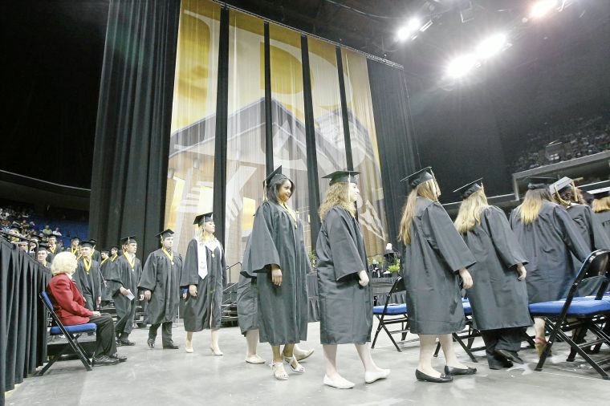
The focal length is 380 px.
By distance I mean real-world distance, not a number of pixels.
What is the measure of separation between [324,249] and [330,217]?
0.23 metres

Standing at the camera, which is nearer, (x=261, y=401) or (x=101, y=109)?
(x=261, y=401)

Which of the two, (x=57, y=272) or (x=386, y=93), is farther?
(x=386, y=93)

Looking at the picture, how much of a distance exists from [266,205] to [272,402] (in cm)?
150

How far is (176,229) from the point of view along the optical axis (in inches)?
364

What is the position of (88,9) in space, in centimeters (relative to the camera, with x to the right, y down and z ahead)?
(-636, -570, 1116)

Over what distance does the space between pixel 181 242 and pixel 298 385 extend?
7.22 m

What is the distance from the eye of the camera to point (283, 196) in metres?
3.29

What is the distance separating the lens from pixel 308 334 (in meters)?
6.10

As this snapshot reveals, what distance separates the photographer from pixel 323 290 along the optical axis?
8.55 ft

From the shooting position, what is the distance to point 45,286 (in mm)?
3979

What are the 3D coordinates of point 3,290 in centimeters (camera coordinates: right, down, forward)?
(-178, 52, 224)

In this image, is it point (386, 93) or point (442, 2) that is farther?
point (386, 93)

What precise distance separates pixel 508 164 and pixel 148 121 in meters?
12.9

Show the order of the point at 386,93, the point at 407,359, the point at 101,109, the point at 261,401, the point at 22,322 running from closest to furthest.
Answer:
1. the point at 261,401
2. the point at 22,322
3. the point at 407,359
4. the point at 101,109
5. the point at 386,93

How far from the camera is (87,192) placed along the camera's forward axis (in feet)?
46.3

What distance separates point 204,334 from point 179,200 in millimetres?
3775

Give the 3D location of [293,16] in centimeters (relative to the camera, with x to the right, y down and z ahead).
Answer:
(-39, -618, 1257)

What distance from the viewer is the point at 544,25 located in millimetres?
11328

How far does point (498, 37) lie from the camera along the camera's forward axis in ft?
36.3

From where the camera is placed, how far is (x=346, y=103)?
13398 mm

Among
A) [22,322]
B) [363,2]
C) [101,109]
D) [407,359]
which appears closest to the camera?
[22,322]

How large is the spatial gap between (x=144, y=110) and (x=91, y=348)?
260 inches
